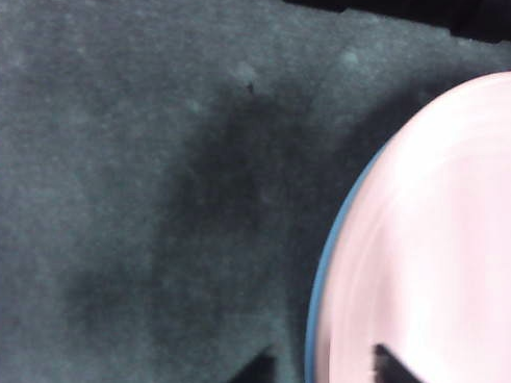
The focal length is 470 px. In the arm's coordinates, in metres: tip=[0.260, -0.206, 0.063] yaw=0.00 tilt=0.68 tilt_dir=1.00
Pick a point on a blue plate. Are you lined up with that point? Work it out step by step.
Blue plate: at (315, 310)
Spot straight below the gripper: (313, 359)
Offset right in the picture ~ 0.001 m
Offset up in the picture ~ 0.013 m
Picture right, in the arm's axes = (cos(yaw), sin(yaw)) = (cos(0.00), sin(0.00)) = (1.000, 0.000)
Picture up, in the arm's axes = (-sin(yaw), cos(yaw)) = (0.000, 1.000)
Move = offset right * picture right + offset up * picture up = 0.001 * (1.000, 0.000) + 0.013 * (0.000, 1.000) = (0.001, 0.013) m
New position = tip + move = (0.260, -0.206) + (0.001, 0.013) = (0.261, -0.193) m
Length of the move = sqrt(0.001**2 + 0.013**2) = 0.013 m
Lined up (within 0.02 m)? 0.013 < 0.02, so yes
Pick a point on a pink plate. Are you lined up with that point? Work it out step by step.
Pink plate: at (506, 279)
Spot straight below the gripper: (313, 359)
Offset right in the picture ~ 0.094 m
Offset up in the picture ~ 0.029 m
Picture right, in the arm's axes = (cos(yaw), sin(yaw)) = (cos(0.00), sin(0.00)) = (1.000, 0.000)
Picture up, in the arm's axes = (-sin(yaw), cos(yaw)) = (0.000, 1.000)
Move = offset right * picture right + offset up * picture up = 0.094 * (1.000, 0.000) + 0.029 * (0.000, 1.000) = (0.094, 0.029) m
New position = tip + move = (0.260, -0.206) + (0.094, 0.029) = (0.354, -0.177) m
Length of the move = sqrt(0.094**2 + 0.029**2) = 0.098 m
Lined up (within 0.02 m)? 0.098 >= 0.02, so no
